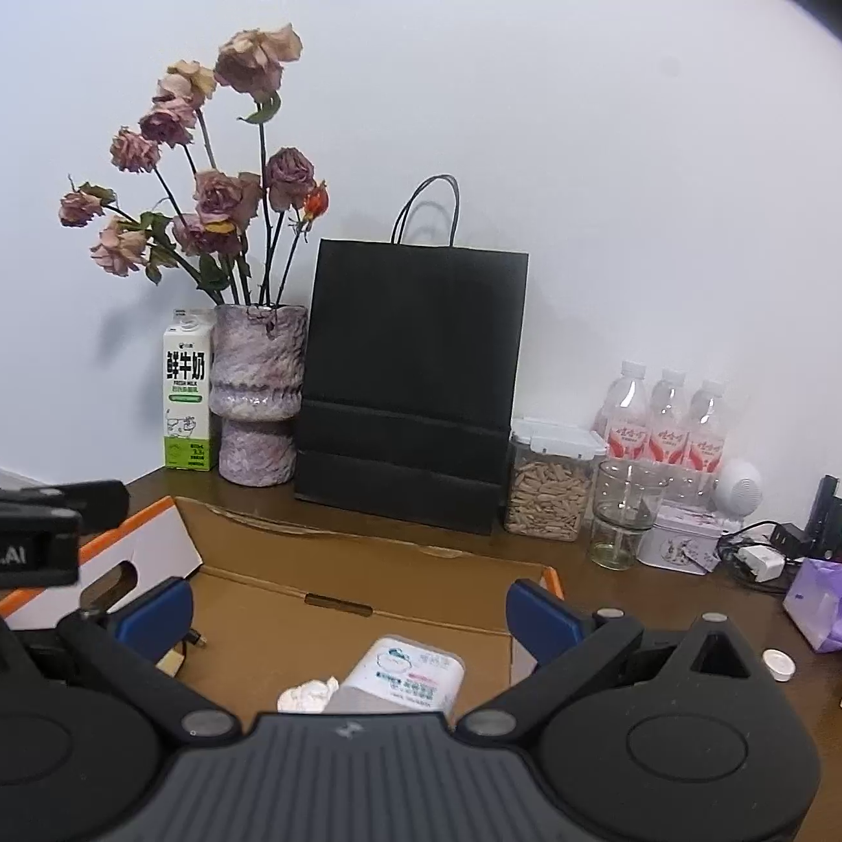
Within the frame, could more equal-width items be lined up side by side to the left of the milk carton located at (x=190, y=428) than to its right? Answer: no
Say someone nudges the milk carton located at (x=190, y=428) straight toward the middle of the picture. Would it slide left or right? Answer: right
